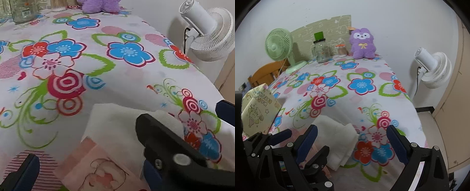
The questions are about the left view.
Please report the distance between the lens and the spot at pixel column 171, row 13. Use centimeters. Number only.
66.5
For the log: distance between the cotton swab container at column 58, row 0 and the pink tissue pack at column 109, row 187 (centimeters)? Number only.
53.0
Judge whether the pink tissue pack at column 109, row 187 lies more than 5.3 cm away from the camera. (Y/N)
Y
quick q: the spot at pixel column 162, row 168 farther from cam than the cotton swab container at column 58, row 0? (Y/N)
N
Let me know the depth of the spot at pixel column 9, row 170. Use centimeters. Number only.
10.5
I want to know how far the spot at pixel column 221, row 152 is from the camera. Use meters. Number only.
0.147
